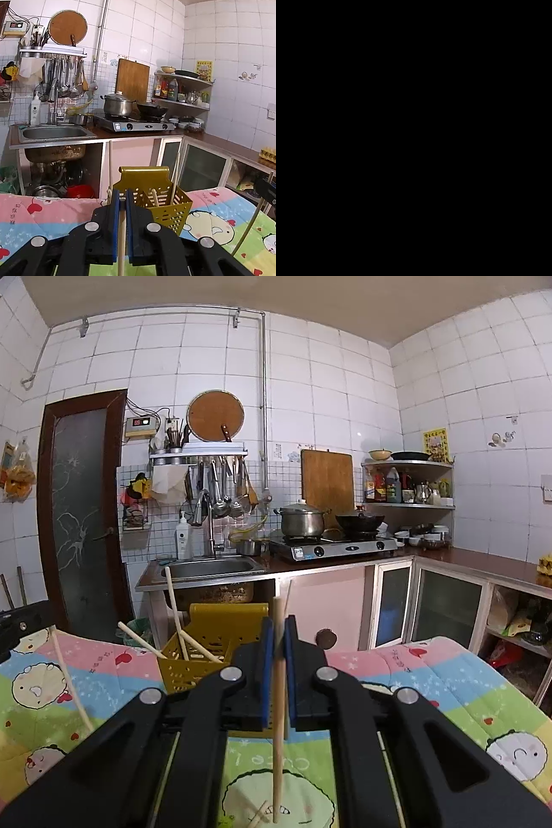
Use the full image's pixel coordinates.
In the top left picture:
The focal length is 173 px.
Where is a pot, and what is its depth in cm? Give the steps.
Location: (119, 105)
Edge pixels: (104, 104), (133, 105)
Apparent span = √((133 − 104)² + (105 − 104)²) = 29 px
Actual span ≈ 23.8 cm
Depth = focal length × actual span / apparent span = 173 × 23.8 / 29 = 142.0 cm
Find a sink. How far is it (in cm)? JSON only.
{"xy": [55, 133], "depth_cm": 115.0}
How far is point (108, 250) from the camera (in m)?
0.067
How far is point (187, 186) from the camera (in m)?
1.710
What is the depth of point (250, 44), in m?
1.294
